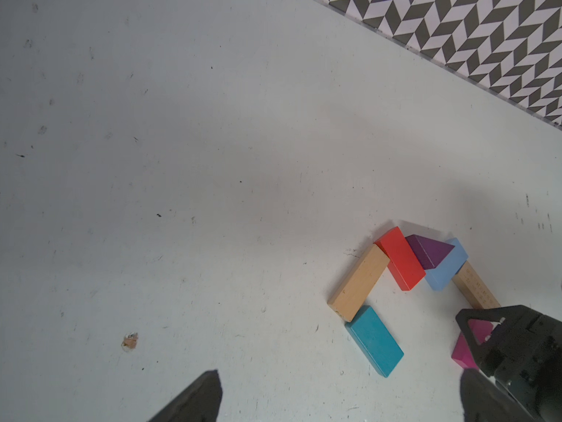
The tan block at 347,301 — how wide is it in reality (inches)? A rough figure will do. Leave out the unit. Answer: 1
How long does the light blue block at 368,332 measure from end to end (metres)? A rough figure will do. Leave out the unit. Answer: 0.06
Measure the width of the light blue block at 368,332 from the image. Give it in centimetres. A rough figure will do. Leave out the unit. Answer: 3
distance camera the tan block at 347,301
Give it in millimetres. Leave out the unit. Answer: 235
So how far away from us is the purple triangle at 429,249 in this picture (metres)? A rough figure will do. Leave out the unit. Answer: 0.27
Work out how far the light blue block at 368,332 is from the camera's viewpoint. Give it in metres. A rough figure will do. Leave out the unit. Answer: 0.24
